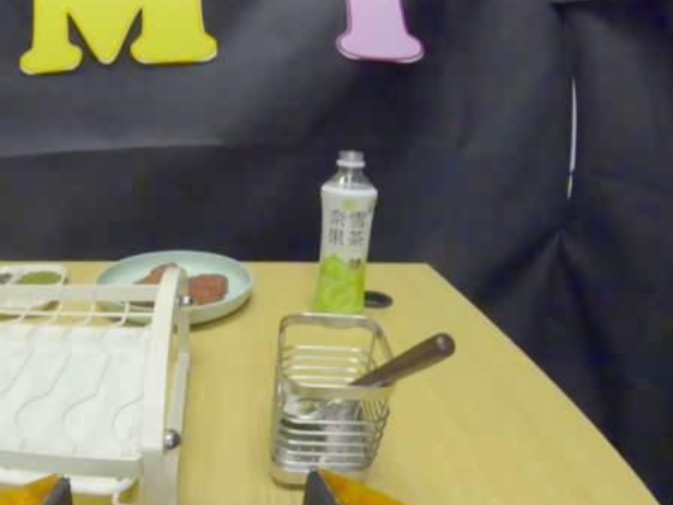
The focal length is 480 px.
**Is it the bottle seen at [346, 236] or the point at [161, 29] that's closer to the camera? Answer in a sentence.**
In the comparison between the bottle seen at [346, 236] and the point at [161, 29], the closer to the camera is the bottle seen at [346, 236].

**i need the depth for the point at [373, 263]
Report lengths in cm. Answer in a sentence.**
The z-distance from the camera to the point at [373, 263] is 81.5 cm.

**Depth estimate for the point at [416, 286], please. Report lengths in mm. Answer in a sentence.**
The range from the camera to the point at [416, 286] is 711 mm.

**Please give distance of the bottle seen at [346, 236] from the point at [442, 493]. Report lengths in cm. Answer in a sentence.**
The direct distance between the bottle seen at [346, 236] and the point at [442, 493] works out to 31.4 cm.

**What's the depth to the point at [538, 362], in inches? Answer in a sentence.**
Along the camera's viewing axis, the point at [538, 362] is 37.7 in out.

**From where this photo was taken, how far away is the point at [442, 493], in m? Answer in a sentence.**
In this image, the depth of the point at [442, 493] is roughly 0.289 m.

